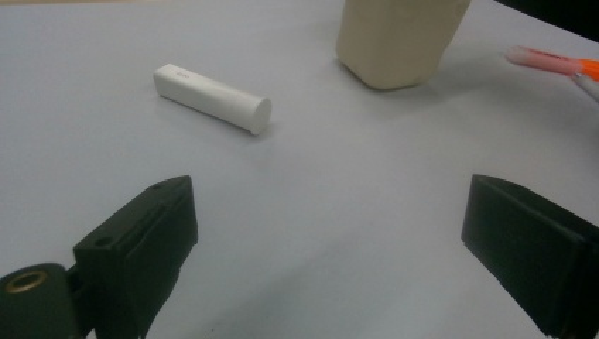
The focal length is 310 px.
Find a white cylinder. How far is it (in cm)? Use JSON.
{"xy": [212, 99], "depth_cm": 20.8}
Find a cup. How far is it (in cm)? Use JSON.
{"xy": [396, 43], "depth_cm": 24.3}
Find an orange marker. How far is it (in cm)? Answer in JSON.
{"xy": [558, 64], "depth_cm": 35.9}
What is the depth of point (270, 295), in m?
0.139
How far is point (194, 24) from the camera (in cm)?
32.6
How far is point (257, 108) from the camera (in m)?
0.200
